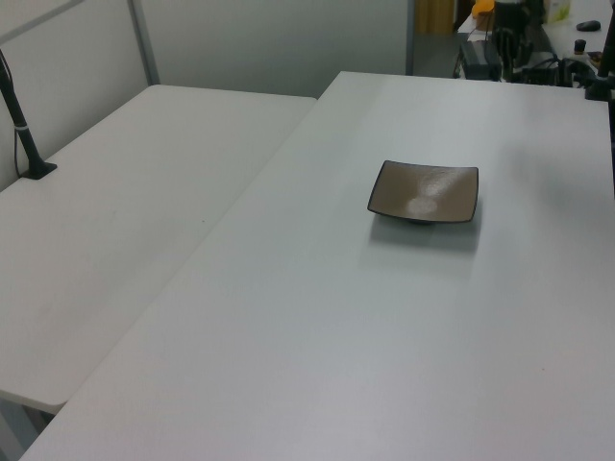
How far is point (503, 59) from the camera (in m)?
1.309
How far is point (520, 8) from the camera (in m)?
1.210
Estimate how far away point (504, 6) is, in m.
1.225
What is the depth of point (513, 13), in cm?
120.3
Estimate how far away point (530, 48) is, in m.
1.220
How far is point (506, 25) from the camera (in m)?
1.221
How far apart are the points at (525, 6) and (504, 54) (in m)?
0.124
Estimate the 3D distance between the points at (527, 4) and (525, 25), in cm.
4.1
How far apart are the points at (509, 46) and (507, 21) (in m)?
0.058
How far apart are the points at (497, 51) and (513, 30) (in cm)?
9.6
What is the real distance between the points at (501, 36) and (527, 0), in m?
0.087
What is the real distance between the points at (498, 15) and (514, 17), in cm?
3.5
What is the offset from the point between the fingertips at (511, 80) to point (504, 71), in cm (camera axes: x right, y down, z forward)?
-1.4, -2.0, 0.2
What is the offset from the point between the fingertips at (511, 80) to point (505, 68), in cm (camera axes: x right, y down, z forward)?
-1.3, -2.6, -0.1
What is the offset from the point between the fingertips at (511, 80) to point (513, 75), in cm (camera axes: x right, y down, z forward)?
-0.7, -0.3, -3.1
